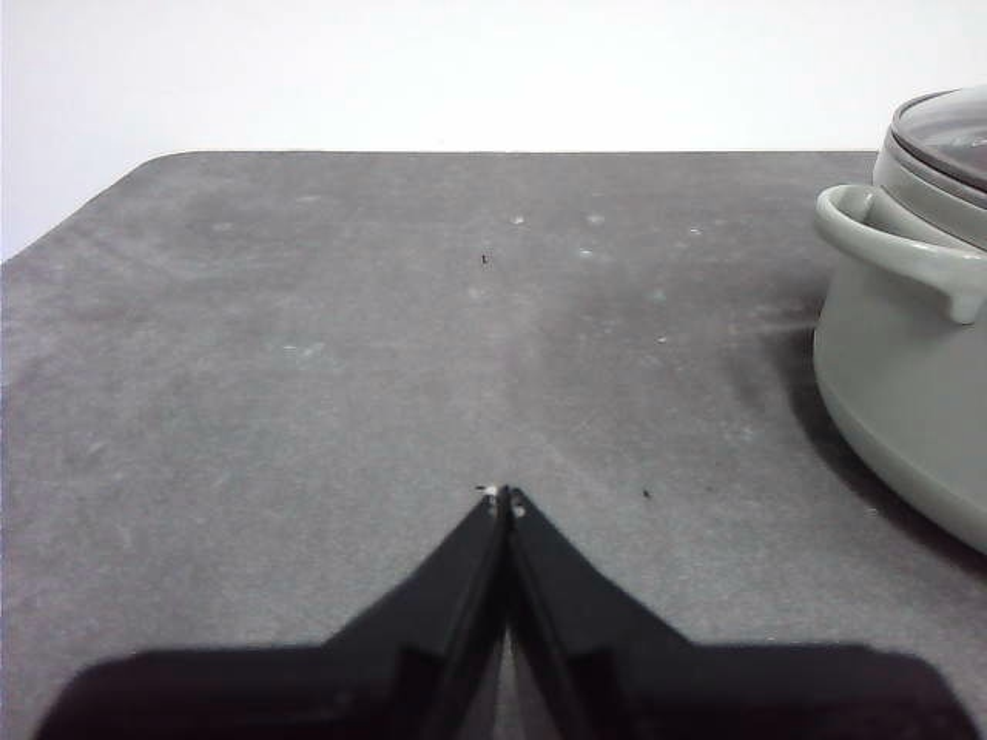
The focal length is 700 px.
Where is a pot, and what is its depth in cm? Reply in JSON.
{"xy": [910, 370], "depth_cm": 26.0}
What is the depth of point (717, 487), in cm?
31.0
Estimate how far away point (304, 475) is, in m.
0.314
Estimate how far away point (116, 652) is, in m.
0.240
